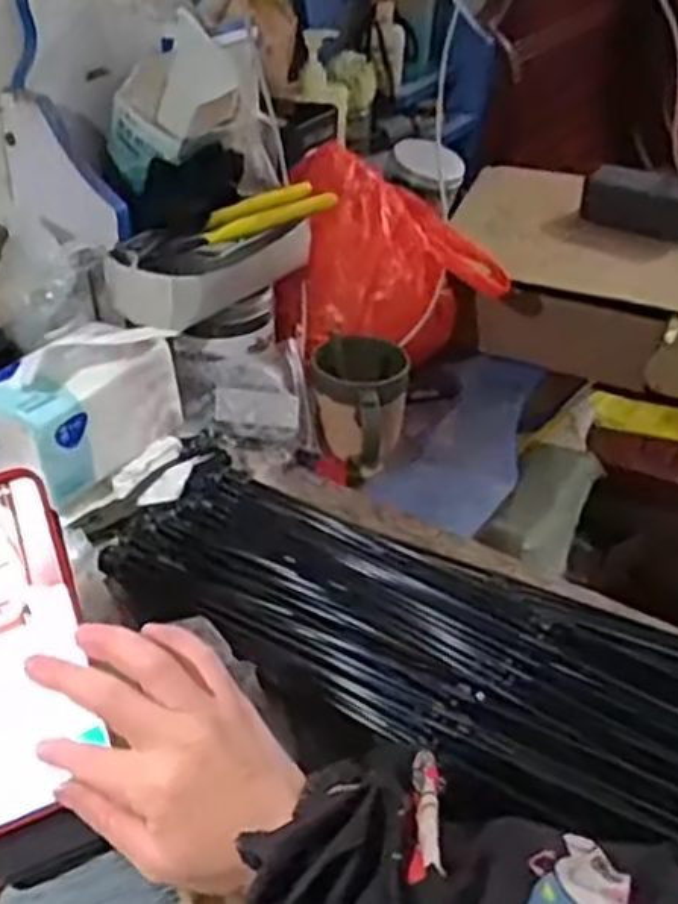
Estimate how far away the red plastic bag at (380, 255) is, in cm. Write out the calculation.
Edges: (276, 290), (511, 290)
Physical span ≈ 22.2 cm
Apparent span = 511 − 276 = 235 px
Focal length ≈ 950 px
Depth = focal length × physical span / apparent span = 950 × 22.2 / 235 = 89.7 cm
